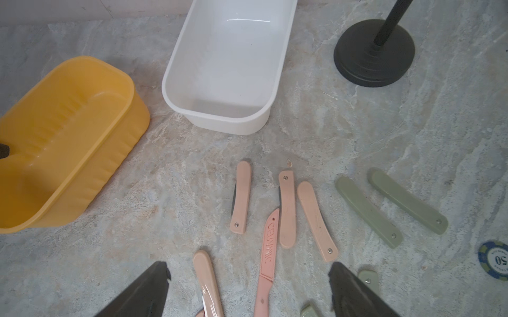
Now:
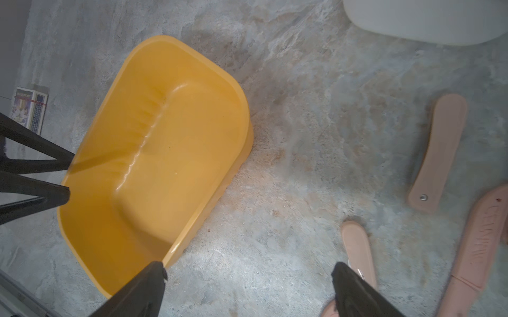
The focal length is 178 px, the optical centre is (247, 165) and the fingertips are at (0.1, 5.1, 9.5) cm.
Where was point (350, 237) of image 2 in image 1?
[198, 262]
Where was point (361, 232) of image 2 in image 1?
[204, 257]
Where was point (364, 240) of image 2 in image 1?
[207, 262]
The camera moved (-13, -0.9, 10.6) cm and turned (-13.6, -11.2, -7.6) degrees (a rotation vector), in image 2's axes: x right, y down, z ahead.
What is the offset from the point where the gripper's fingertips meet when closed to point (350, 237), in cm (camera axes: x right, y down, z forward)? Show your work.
In image 1: (198, 262)
Lens distortion: small
Corrected for the turn = (198, 262) rotated by (13.6, 11.2, 7.6) degrees = (228, 206)
Shift in x = 228 - 350 = -122 px
Pixels from centre = 228 - 247 = -19 px
Depth = (focal length * move right - pixels from centre * move ahead) / shift = (178 * (-13) - (-19) * 10.6) / (-122) = (-2314 - (-201.4)) / (-122) = -2112.6 / (-122) = 17.3 cm
Right of the camera: about 10.0 cm
Down from the camera: about 6.5 cm
From the fingertips = (right, down, depth) - fingertips = (10.0, 6.5, 17.3) - (0.1, 5.1, 9.5) = (9.9, 1.4, 7.8) cm
Would the fingertips close on that exact spot? no
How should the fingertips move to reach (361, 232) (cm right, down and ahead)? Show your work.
In image 1: (204, 257)
Lens distortion: small
Corrected for the turn = (204, 257) rotated by (13.6, 11.2, 7.6) degrees = (234, 203)
Shift in x = 234 - 361 = -127 px
Pixels from centre = 234 - 247 = -13 px
Depth = (focal length * move right - pixels from centre * move ahead) / shift = (178 * (-13) - (-13) * 10.6) / (-127) = (-2314 - (-137.8)) / (-127) = -2176.2 / (-127) = 17.1 cm
Right of the camera: about 10.9 cm
Down from the camera: about 5.9 cm
From the fingertips = (right, down, depth) - fingertips = (10.9, 5.9, 17.1) - (0.1, 5.1, 9.5) = (10.8, 0.8, 7.6) cm
Would the fingertips close on that exact spot? no
